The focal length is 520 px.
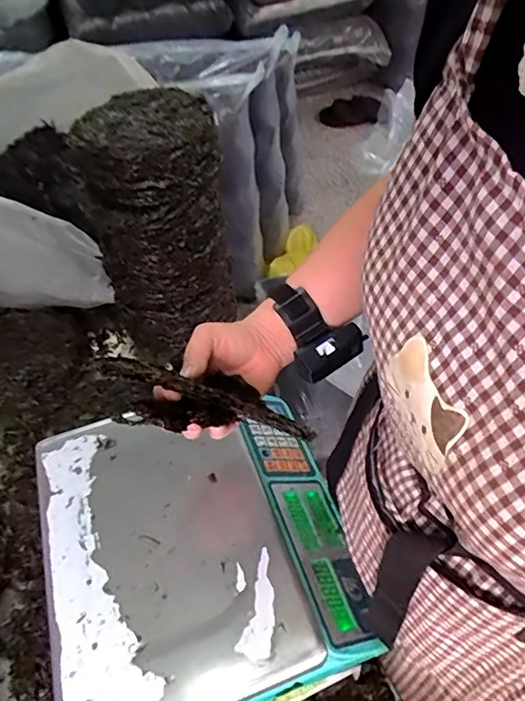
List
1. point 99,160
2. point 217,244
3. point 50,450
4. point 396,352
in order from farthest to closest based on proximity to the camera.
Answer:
1. point 217,244
2. point 99,160
3. point 50,450
4. point 396,352

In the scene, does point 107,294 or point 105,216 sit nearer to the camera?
point 105,216

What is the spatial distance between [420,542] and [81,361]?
708 mm

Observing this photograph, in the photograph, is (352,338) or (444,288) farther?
(352,338)

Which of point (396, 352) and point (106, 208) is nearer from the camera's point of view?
point (396, 352)

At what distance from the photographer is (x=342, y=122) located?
2.564 meters

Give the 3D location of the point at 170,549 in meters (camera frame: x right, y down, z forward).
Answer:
(-0.092, 0.200, 0.521)

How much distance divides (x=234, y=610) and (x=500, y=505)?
331mm

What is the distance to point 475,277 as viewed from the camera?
0.792ft

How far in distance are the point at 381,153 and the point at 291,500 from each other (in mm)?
1719

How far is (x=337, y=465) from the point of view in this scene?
0.537m

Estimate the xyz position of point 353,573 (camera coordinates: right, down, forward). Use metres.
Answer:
(0.097, 0.238, 0.553)

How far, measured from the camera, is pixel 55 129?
1332 mm

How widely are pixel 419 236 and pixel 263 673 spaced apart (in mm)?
390

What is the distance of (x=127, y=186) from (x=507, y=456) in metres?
0.624

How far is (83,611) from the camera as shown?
484 mm

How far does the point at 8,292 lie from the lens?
3.285 ft

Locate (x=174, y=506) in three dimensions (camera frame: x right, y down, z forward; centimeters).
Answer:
(-9.3, 16.5, 54.9)

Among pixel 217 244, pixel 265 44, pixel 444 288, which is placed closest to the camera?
pixel 444 288

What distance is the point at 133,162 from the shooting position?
68.1 cm

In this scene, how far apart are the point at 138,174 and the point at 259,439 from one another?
384 millimetres

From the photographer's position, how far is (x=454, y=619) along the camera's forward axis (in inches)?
15.35

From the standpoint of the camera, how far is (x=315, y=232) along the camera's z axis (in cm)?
205.3
